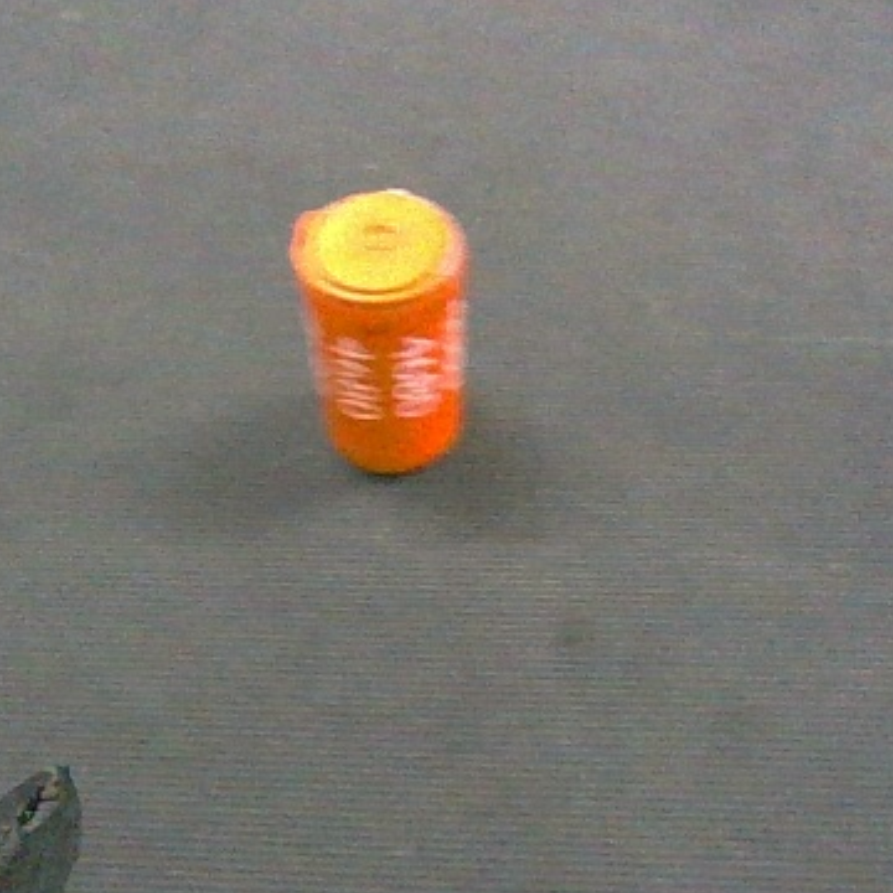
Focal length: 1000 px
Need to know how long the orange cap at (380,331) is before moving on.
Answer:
3.3 inches.
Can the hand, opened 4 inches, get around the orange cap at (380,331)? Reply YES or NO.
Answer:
YES.
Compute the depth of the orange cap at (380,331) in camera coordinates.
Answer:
10.1 inches.
